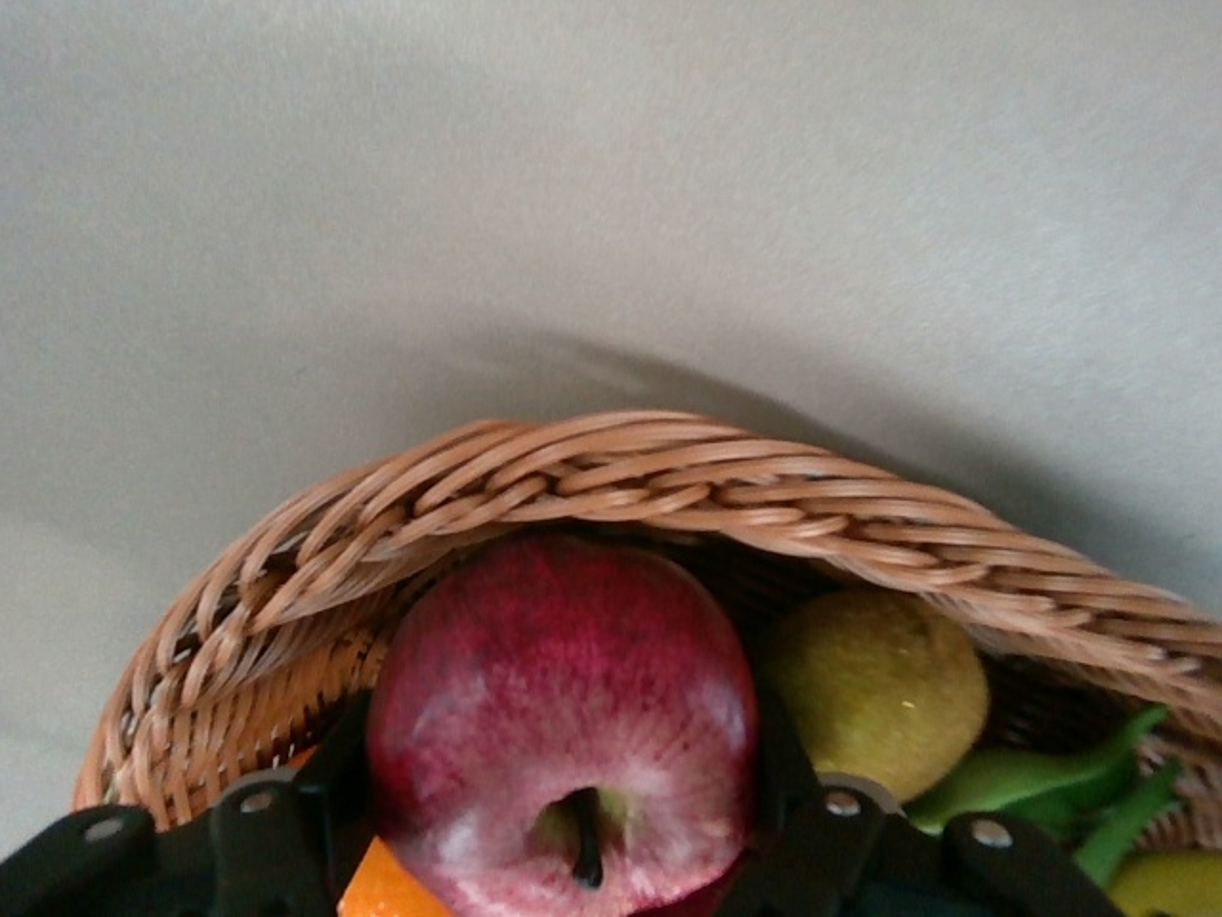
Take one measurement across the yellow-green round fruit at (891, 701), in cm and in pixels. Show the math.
Physical span ≈ 4.6 cm
Edge pixels: (821, 596), (942, 777)
Span in the image = √((942 - 821)² + (777 - 596)²) = 218 px
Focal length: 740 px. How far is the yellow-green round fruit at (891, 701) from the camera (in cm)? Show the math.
Distance = focal length · physical span / span in the image = 740 · 4.6 / 218 = 15.6 cm
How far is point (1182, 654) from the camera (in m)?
0.140
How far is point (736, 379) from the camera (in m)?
0.188
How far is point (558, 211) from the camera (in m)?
0.175
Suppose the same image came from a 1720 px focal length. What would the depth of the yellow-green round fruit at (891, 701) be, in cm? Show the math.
Distance = focal length · physical span / span in the image = 1720 · 4.6 / 218 = 36.3 cm
